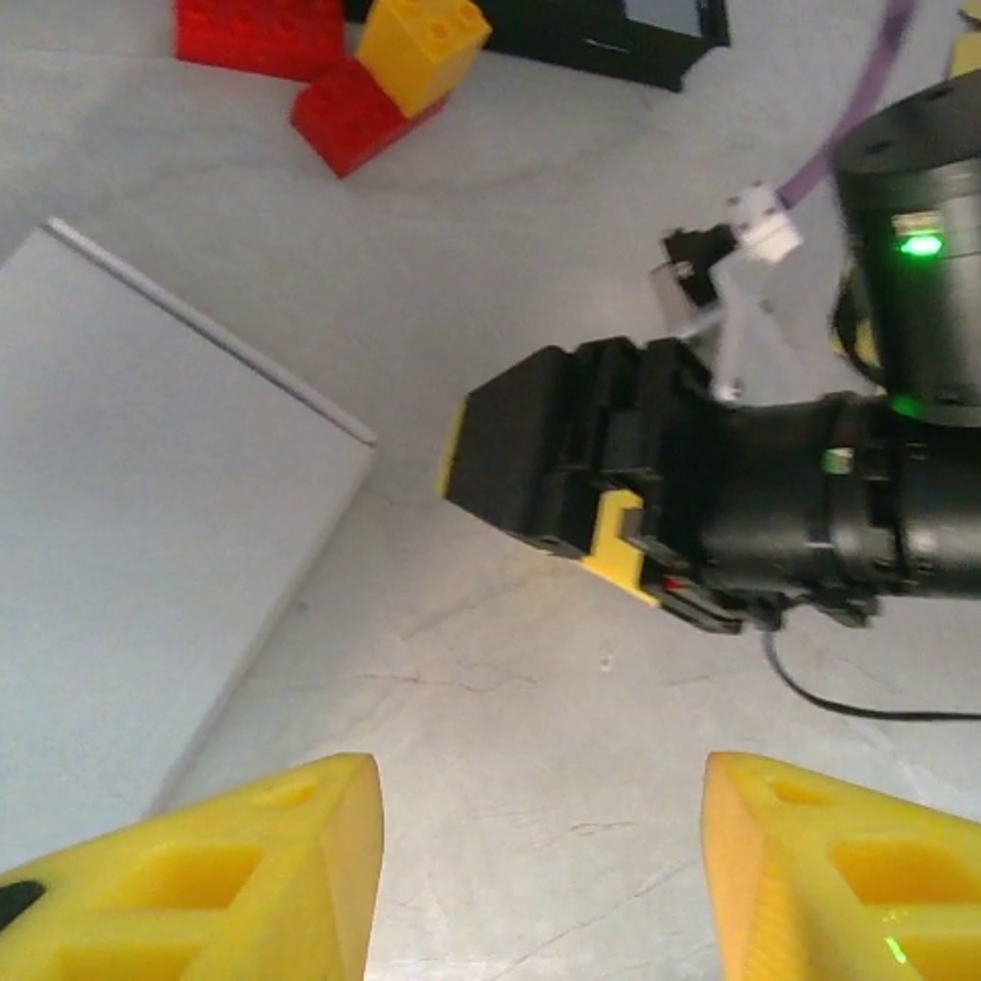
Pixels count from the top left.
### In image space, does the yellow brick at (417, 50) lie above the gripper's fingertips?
Yes.

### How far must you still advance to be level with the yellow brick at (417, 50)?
Approx. 0.274 metres.

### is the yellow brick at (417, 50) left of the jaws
Yes.

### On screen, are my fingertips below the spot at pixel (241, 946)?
No.

